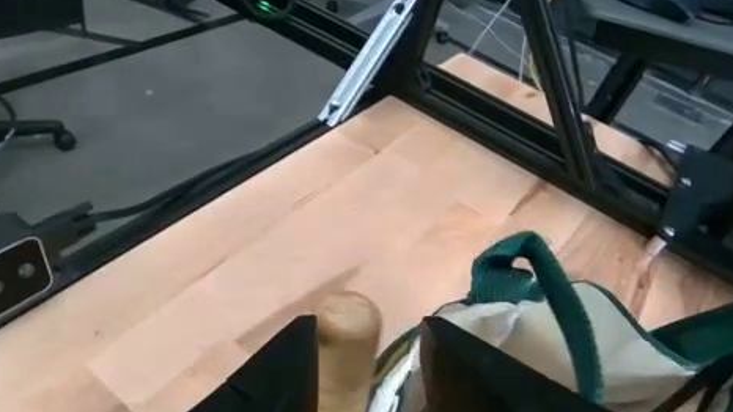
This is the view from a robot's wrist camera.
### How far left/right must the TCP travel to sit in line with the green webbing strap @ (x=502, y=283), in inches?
1.9 inches to the right

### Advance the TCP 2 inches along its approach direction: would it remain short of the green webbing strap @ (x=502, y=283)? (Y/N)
Y

